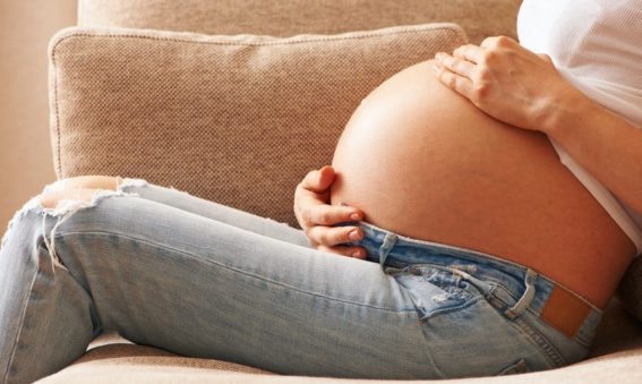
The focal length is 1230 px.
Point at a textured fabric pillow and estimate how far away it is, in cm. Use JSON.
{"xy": [220, 105], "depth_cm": 161.9}
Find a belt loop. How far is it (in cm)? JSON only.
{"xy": [524, 297], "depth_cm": 128.2}
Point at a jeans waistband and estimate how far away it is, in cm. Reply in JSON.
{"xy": [489, 280], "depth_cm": 129.0}
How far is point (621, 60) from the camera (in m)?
1.361
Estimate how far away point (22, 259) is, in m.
1.251
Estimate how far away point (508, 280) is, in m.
1.293
